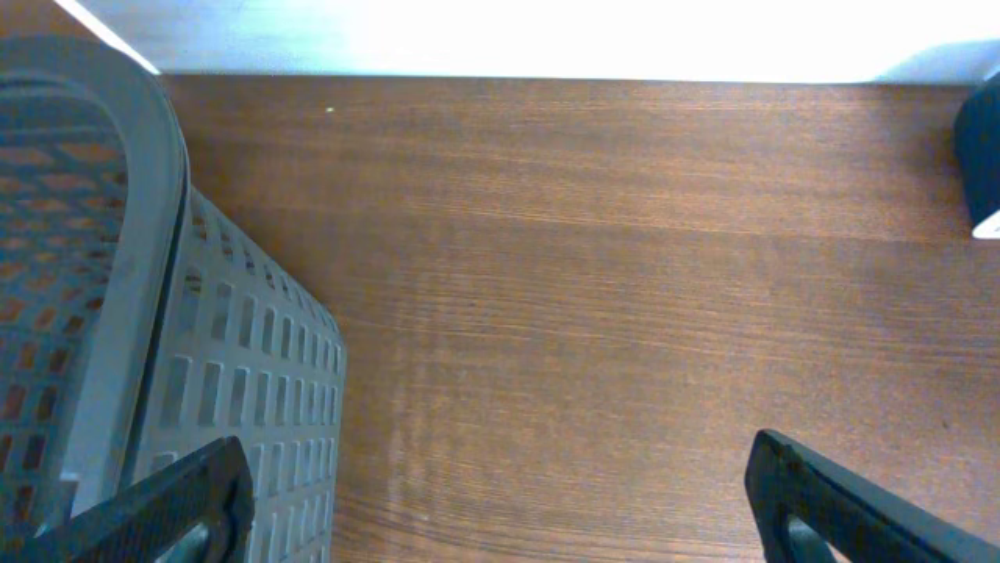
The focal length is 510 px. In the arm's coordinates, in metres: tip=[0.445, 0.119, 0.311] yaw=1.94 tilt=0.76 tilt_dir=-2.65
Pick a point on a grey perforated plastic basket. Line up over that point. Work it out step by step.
Grey perforated plastic basket: at (203, 333)
Spot straight below the gripper: (546, 446)
Offset right in the picture ≈ -0.140 m
Offset up in the picture ≈ 0.046 m
Picture right, in the arm's axes = (cos(yaw), sin(yaw)) = (cos(1.94), sin(1.94)) = (-0.361, 0.933)
Picture up, in the arm's axes = (-sin(yaw), cos(yaw)) = (-0.933, -0.361)
Move = offset right × picture right + offset up × picture up = -0.140 × (-0.361, 0.933) + 0.046 × (-0.933, -0.361) = (0.008, -0.147) m
Goal = tip + move = (0.445, 0.119) + (0.008, -0.147) = (0.453, -0.028) m
Distance to move = √(0.008² + (-0.147)²) = 0.147 m
Lined up already (within 0.02 m)? 0.147 ≥ 0.02, so no
